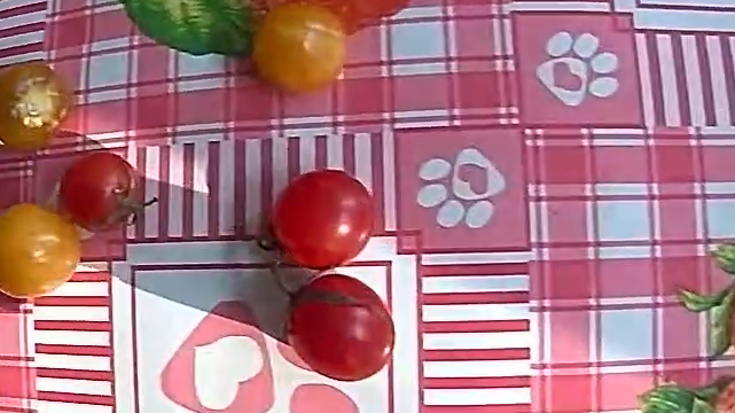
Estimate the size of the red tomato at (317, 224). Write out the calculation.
Physical size ~ 2.3 cm
Edges: (286, 256), (360, 181)
Apparent size = sqrt((360 - 286)**2 + (256 - 181)**2) = 105 px
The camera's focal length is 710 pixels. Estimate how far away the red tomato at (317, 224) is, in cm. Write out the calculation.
Distance = focal length * physical size / apparent size = 710 * 2.3 / 105 = 15.6 cm
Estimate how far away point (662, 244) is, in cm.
15.4
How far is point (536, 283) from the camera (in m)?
0.158
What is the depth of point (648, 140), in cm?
15.6
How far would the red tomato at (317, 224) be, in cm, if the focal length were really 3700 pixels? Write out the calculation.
Distance = focal length * physical size / apparent size = 3700 * 2.3 / 105 = 81.0 cm
